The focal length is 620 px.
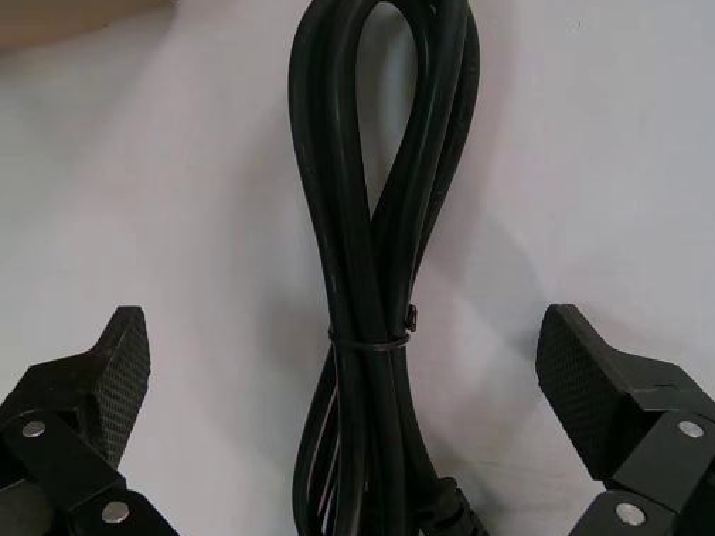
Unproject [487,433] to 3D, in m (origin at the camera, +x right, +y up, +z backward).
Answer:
(0.035, -0.045, -0.168)

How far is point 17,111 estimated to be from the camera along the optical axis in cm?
20.1

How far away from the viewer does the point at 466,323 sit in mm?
165

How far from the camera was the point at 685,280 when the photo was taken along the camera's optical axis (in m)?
0.148

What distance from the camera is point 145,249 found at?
0.194 metres

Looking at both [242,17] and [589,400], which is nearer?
[589,400]

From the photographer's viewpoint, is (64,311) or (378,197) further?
(64,311)

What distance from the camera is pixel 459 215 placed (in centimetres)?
16.1

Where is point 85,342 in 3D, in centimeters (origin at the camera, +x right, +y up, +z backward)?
(-9.6, -2.6, -20.9)

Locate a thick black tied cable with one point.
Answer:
(384, 252)

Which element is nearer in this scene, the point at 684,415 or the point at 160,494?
the point at 684,415

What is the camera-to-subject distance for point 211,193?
0.598 ft

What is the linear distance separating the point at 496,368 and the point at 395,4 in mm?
93

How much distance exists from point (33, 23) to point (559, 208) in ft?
0.506

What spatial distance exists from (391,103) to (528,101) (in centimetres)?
3.3

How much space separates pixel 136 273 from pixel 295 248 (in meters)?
0.058

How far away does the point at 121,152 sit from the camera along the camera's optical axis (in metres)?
0.189

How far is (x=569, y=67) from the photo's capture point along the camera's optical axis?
0.483 ft
